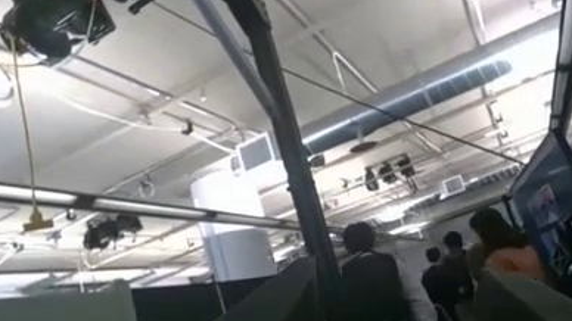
[request] What distance is point (286, 33) from the camera at in cm?
[reply] ~330 centimetres
[request] Camera distance of point (246, 217) in cm?
[reply] ~426 centimetres
[request] Nearer to camera: point (537, 34), or point (264, 90)?
[reply] point (264, 90)
[request] i need the depth for point (353, 16)
(in cm)
[reply] ~328 centimetres
[request] distance from point (537, 34) to point (413, 89) in cm?
[reply] ~96 centimetres
[request] I want to know how far point (448, 117) is from the camera. (in cm)
[reply] ~473 centimetres
[request] distance from camera to point (413, 89) in cm?
[reply] ~361 centimetres
